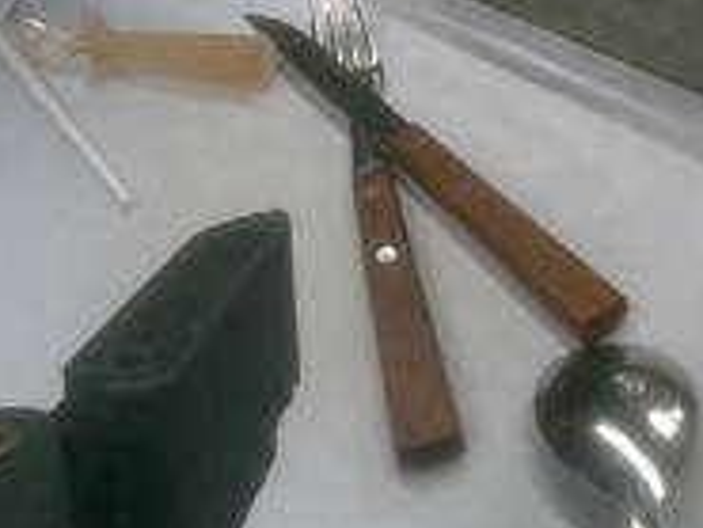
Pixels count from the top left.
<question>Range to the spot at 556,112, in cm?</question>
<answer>26.8 centimeters, roughly.</answer>
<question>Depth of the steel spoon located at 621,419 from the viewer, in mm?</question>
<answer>182 millimeters, roughly.</answer>
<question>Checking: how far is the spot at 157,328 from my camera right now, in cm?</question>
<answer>Depth: 7.8 centimeters.</answer>
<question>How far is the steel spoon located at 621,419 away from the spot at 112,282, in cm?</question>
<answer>approx 16.0 centimeters</answer>
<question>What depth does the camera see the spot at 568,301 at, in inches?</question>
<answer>8.1 inches or so.</answer>
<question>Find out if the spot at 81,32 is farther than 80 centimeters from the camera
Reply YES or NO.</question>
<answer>NO</answer>
